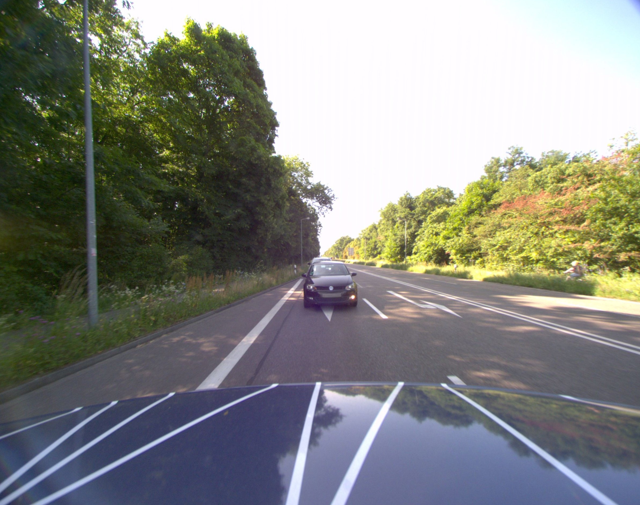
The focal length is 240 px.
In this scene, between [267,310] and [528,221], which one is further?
[528,221]

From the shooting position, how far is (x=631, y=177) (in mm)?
14062

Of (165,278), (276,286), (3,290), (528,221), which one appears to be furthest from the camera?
(528,221)

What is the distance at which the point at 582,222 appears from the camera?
18364 millimetres

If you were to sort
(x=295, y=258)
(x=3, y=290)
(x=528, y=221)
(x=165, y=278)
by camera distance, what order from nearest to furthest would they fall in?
(x=3, y=290) → (x=165, y=278) → (x=528, y=221) → (x=295, y=258)

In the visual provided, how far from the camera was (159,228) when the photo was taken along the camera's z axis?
1122 centimetres

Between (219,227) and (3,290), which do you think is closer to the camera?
(3,290)

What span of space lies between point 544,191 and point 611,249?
31.2 ft

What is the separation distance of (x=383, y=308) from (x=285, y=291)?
20.0 ft

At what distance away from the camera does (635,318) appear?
263 inches

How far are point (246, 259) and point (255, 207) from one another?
6.08 metres

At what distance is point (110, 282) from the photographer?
9.99 metres

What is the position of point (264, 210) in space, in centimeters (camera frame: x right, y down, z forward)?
(-387, -286, 1671)

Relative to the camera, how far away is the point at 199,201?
15667 mm

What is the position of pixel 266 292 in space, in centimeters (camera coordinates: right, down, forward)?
(-258, 193, 1153)

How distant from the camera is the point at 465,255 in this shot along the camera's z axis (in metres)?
26.7

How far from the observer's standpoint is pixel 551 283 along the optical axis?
1220cm

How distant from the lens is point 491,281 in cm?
1611

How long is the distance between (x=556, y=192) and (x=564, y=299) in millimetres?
14403

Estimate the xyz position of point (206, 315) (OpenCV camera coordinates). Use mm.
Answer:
(-3235, 1789, 6803)

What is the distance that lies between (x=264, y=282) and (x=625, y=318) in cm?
1216

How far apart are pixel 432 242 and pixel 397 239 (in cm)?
1569

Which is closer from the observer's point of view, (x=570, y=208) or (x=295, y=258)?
(x=570, y=208)
